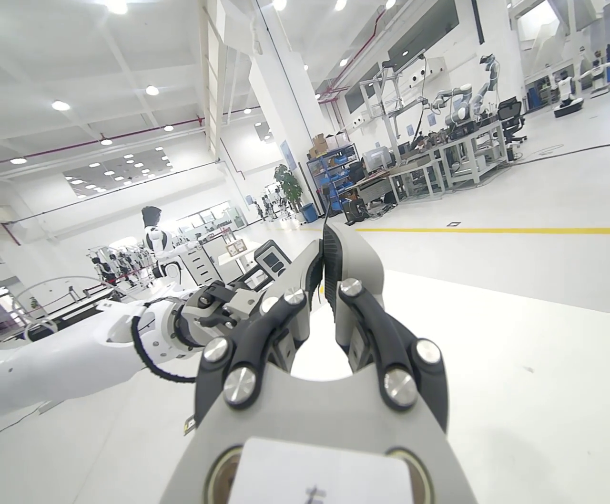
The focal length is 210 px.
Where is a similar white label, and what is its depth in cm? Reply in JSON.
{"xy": [323, 472], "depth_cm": 4.6}
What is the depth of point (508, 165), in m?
3.616
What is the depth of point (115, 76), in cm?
425.7
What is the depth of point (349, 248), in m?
0.100
